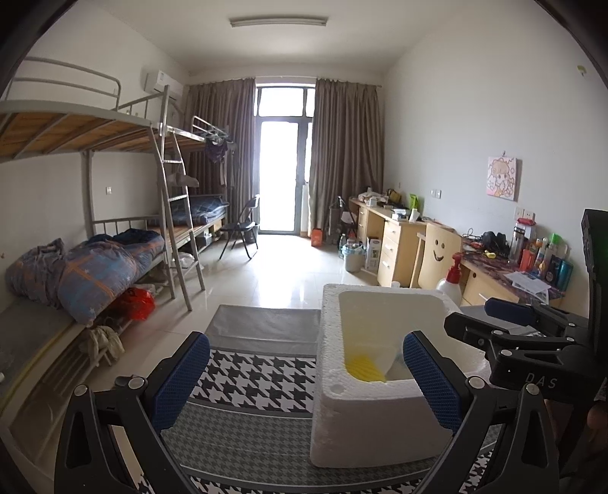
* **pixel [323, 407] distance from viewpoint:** 14.8 centimetres.
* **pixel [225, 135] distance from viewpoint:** 275.9 centimetres.
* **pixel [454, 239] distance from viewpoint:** 101.5 centimetres.
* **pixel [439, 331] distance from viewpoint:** 26.1 centimetres.
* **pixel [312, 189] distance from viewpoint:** 356.9 centimetres.
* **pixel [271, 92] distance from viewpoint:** 312.9 centimetres.
